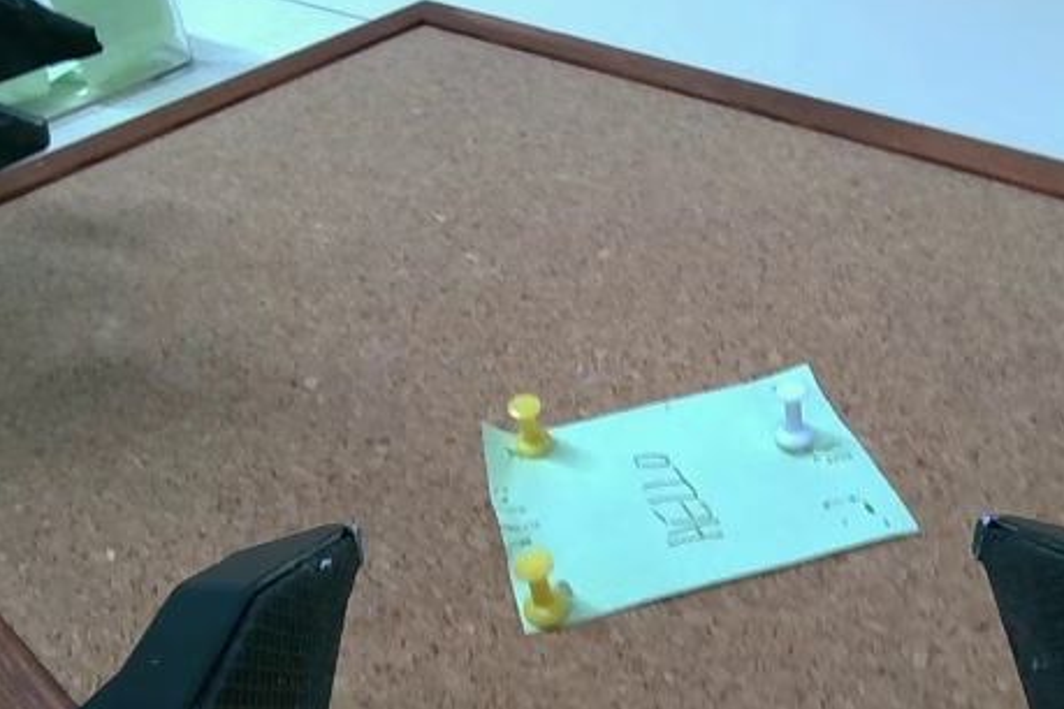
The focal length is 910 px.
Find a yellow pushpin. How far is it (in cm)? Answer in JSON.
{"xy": [548, 605], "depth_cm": 16.1}
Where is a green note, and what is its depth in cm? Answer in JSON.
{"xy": [661, 501], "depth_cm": 18.1}
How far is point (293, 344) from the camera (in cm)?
22.7
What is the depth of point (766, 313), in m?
0.224
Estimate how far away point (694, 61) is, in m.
0.368
